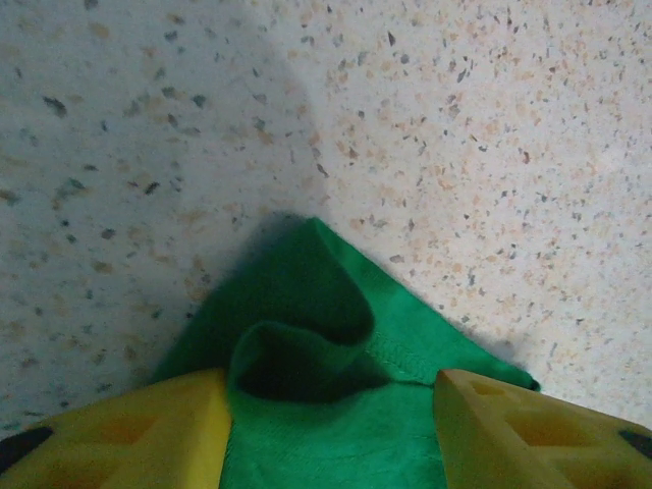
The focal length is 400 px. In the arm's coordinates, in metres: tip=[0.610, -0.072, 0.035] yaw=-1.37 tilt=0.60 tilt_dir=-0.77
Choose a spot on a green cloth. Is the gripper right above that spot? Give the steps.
Green cloth: pixel (331, 351)
Going straight down, the gripper lands at: (318, 377)
Offset right in the picture ≈ 0.002 m
Offset up in the picture ≈ 0.007 m
Picture right, in the arm's axes = (cos(yaw), sin(yaw)) = (cos(-1.37), sin(-1.37)) = (0.199, -0.980)
Picture up, in the arm's axes = (-sin(yaw), cos(yaw)) = (0.980, 0.199)
Move = offset right × picture right + offset up × picture up = 0.002 × (0.199, -0.980) + 0.007 × (0.980, 0.199) = (0.007, -0.001) m
Goal = tip + move = (0.610, -0.072) + (0.007, -0.001) = (0.617, -0.073) m
Distance to move = √(0.007² + (-0.001)²) = 0.007 m
Lined up (within 0.02 m)? 0.007 < 0.02, so yes
